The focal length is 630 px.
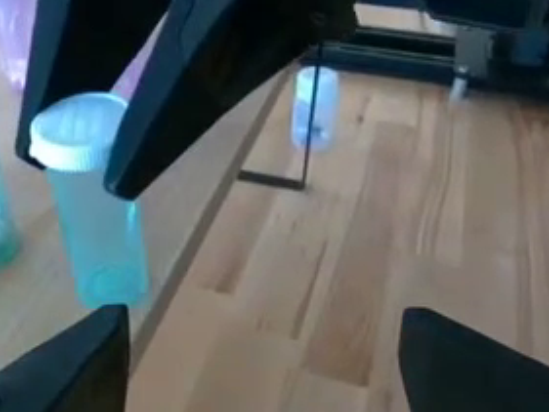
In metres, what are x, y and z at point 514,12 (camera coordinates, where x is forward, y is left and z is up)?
(0.172, -0.062, 0.050)

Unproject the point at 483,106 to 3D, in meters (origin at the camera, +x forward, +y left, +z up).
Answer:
(0.594, -0.188, 0.090)

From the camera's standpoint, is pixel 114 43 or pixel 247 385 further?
pixel 247 385

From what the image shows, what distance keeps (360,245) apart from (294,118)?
14.1 centimetres

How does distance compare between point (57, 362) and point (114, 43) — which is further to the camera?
point (114, 43)

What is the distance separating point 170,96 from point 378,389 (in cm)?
24.8

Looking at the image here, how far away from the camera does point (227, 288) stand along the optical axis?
1.304 feet

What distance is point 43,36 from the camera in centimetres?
15.4

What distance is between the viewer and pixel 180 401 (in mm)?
330

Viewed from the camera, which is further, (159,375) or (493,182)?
(493,182)

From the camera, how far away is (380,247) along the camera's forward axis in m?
0.44

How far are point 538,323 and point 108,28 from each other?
0.32 m

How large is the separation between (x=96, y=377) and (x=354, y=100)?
0.54 m

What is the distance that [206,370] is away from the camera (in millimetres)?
347

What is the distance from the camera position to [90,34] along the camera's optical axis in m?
0.17

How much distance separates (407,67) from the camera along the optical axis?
629 millimetres

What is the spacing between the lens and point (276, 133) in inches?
21.41
